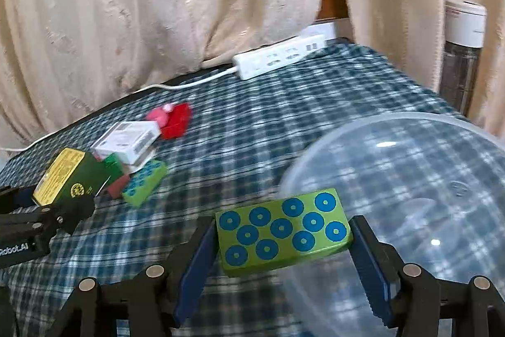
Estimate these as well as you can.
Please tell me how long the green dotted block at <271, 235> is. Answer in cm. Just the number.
5.9

